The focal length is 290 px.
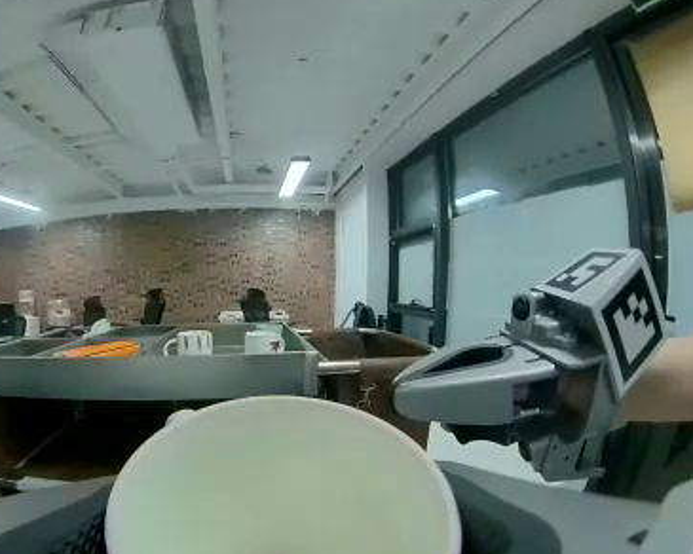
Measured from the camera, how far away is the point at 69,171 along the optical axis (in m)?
2.761

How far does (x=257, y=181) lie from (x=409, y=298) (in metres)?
2.803

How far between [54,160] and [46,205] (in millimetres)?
1525

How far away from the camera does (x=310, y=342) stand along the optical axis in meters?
0.918

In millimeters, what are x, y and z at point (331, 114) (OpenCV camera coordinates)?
(-102, -1688, 2899)

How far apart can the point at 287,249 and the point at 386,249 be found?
1713 millimetres

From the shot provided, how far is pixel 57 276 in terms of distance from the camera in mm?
3219

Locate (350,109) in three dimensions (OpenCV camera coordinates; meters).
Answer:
(0.090, -1.696, 2.824)

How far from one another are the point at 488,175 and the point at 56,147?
4109 millimetres

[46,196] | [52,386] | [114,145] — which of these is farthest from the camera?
[46,196]

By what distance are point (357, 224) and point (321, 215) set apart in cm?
113.6

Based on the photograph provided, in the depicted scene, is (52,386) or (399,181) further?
(399,181)

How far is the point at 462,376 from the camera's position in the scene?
0.169 meters

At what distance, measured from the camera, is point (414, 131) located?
2855mm

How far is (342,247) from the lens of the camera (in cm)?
445.9

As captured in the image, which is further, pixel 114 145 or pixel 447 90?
pixel 114 145

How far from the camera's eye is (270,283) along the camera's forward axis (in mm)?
4494

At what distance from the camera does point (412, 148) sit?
126.95 inches

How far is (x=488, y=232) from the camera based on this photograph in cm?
230.5

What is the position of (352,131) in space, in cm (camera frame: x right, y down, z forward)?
(10.9, -167.1, 327.6)

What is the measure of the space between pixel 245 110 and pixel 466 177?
214.4 cm

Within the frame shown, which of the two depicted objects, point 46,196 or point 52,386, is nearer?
point 52,386

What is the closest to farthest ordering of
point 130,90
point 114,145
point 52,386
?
point 52,386, point 130,90, point 114,145
